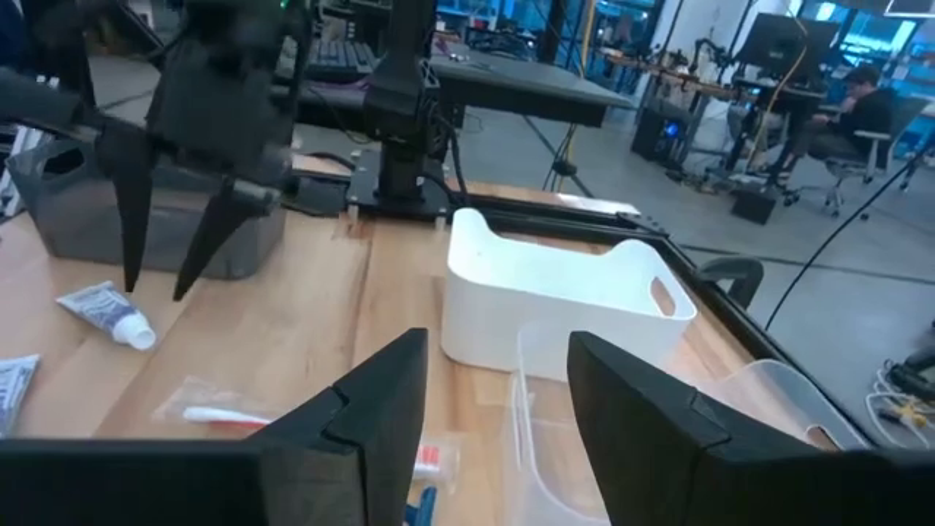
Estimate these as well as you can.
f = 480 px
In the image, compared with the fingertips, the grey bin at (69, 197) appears higher.
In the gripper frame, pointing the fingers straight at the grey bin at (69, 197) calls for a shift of 33 centimeters left and 3 centimeters down.
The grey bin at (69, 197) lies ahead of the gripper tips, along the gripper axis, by 28 centimeters.
